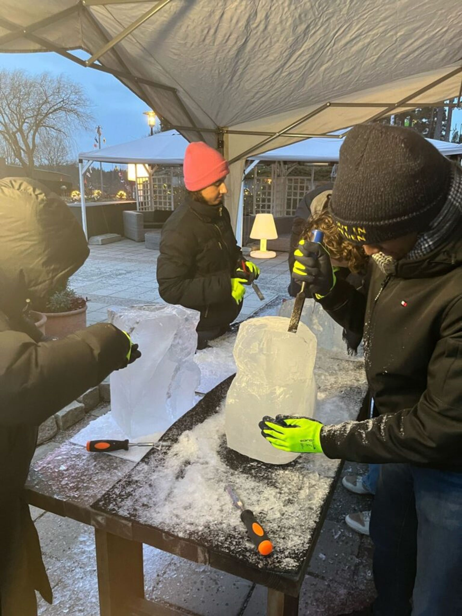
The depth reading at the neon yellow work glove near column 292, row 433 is 1.6 metres.
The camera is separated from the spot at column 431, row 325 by 1.4 metres.
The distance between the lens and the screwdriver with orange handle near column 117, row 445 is 1.9 metres.
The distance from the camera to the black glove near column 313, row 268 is 1.8 metres.
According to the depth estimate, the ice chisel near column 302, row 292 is 1.8 metres from the camera.
